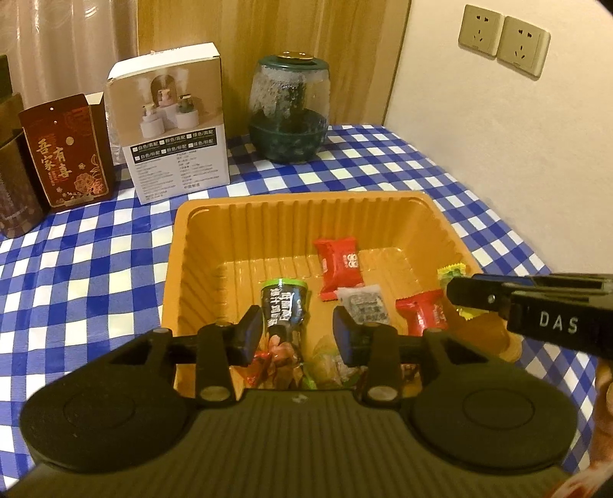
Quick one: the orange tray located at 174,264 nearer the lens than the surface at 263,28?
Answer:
Yes.
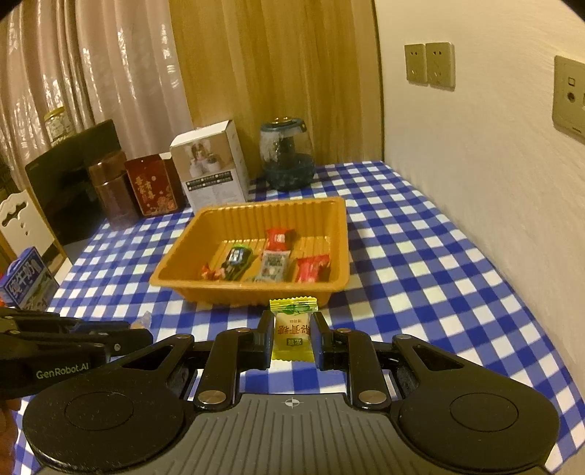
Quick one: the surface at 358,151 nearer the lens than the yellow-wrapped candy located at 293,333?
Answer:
No.
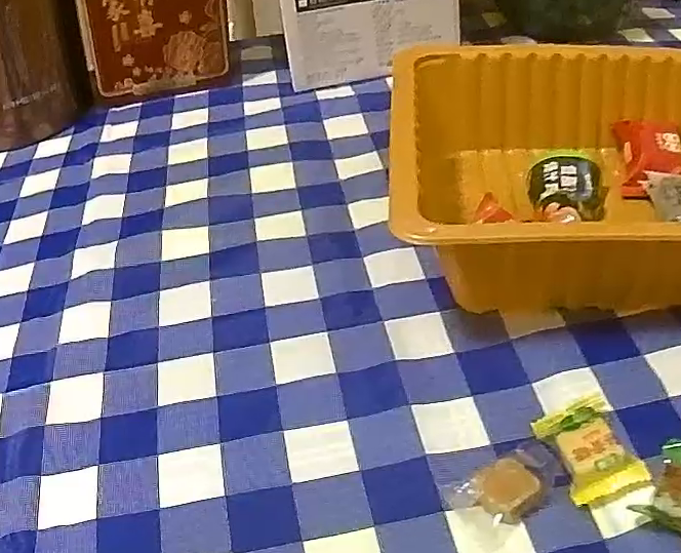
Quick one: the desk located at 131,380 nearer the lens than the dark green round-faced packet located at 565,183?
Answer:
Yes.
